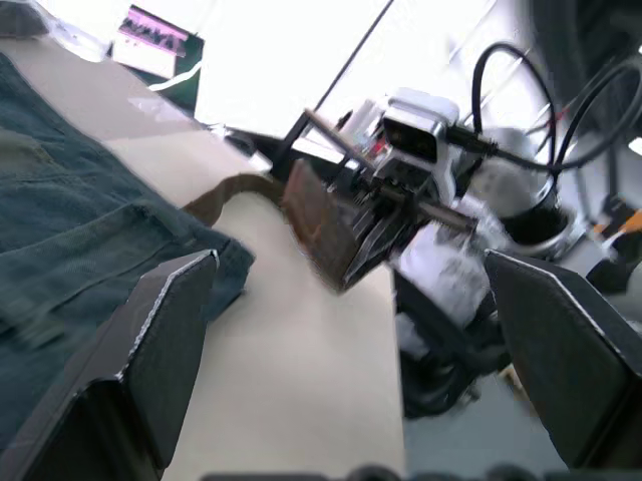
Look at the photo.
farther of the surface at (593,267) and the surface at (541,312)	the surface at (593,267)
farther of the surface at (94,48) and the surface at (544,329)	the surface at (94,48)
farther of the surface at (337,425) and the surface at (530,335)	the surface at (337,425)
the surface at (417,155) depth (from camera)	28 cm
